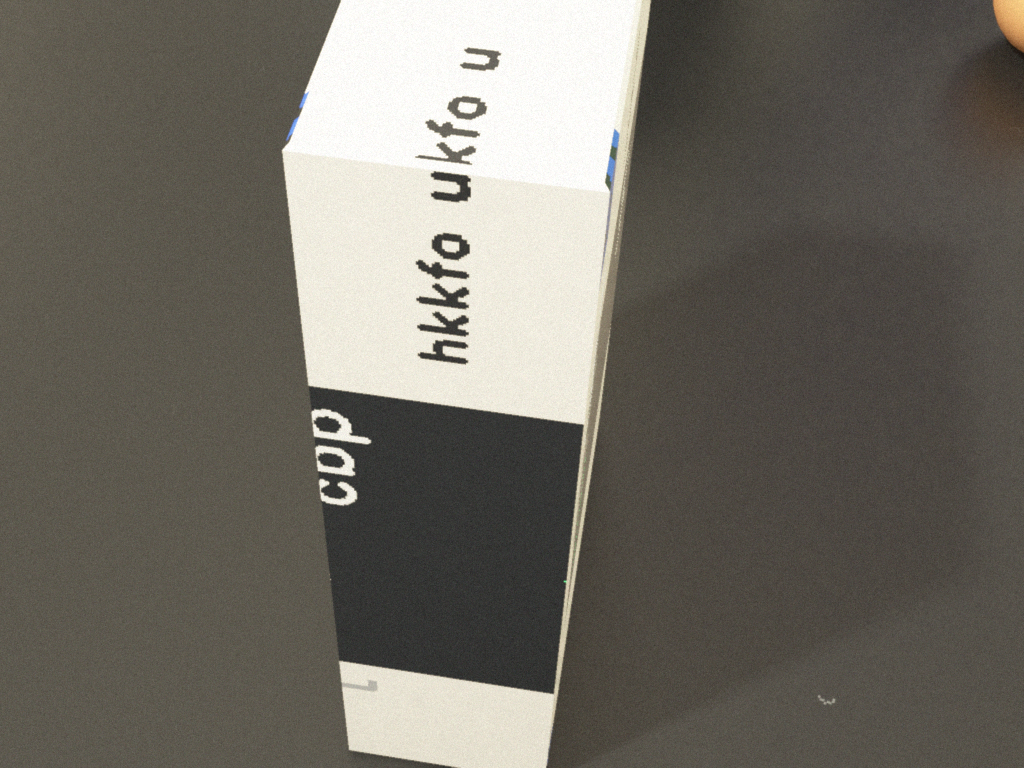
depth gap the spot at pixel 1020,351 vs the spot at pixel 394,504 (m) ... 0.15
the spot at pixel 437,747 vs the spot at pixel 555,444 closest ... spot at pixel 555,444
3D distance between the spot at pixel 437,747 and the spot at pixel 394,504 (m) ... 0.08
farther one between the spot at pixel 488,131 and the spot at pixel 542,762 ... spot at pixel 542,762
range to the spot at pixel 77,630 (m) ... 0.32
